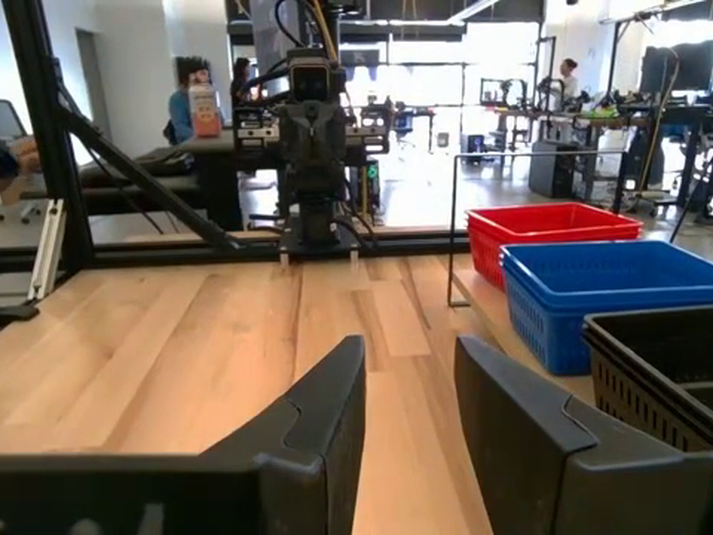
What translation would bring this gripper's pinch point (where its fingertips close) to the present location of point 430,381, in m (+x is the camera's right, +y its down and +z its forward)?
(0.052, 0.082, 0.318)

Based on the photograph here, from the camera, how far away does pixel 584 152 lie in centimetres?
402.0

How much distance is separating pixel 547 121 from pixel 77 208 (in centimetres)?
420.7

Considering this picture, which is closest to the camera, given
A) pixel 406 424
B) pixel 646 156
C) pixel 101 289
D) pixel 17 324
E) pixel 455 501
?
pixel 455 501

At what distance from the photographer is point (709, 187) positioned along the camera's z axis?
3634 mm

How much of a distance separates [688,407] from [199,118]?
3.860 ft

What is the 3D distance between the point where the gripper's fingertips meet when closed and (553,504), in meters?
0.050

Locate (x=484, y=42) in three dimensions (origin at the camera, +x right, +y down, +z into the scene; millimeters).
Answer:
(1143, -1995, 4233)

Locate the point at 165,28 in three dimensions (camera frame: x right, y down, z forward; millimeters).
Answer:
(-1734, -2171, 4429)

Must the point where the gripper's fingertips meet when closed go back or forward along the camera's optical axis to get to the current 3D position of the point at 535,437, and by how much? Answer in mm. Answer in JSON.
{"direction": "back", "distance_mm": 44}

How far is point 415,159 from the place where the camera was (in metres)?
4.090

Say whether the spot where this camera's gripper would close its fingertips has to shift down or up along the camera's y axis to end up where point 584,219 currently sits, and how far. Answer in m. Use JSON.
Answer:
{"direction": "up", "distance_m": 0.074}

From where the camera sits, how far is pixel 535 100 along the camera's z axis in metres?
4.262

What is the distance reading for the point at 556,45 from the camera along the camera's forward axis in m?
4.230

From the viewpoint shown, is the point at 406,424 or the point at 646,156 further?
the point at 646,156

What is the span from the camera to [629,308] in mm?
310

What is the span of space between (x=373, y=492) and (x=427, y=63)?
4359mm

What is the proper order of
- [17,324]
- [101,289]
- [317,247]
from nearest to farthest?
1. [17,324]
2. [101,289]
3. [317,247]

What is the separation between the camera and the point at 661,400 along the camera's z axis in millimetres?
228

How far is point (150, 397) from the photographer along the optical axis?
1.355 feet

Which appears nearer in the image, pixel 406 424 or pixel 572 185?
pixel 406 424

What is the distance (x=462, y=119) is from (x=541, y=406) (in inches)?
178.86

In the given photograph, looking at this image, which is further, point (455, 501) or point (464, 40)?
point (464, 40)

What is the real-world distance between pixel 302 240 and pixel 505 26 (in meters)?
4.256

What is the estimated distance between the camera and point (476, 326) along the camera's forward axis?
526 mm

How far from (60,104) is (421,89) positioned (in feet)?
13.173

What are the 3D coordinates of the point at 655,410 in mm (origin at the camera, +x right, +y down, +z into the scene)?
(150, 72, 234)
